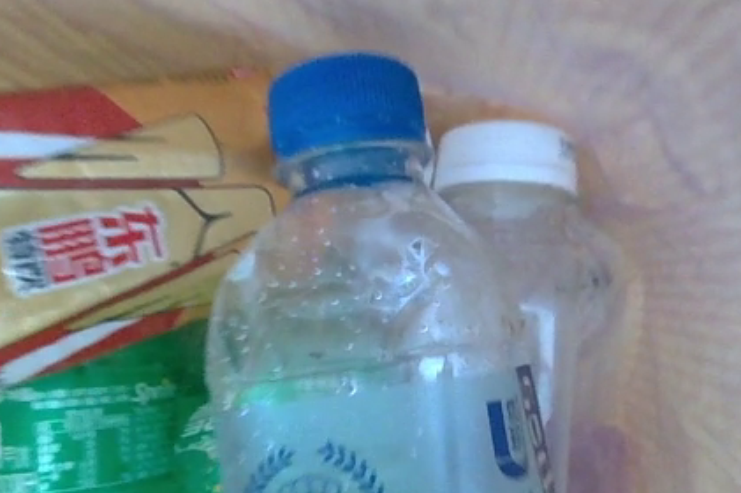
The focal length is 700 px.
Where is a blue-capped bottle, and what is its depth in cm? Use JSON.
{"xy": [372, 462], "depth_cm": 11.2}
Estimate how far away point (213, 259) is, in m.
0.152
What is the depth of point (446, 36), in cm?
14.4
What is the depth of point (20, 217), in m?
0.129
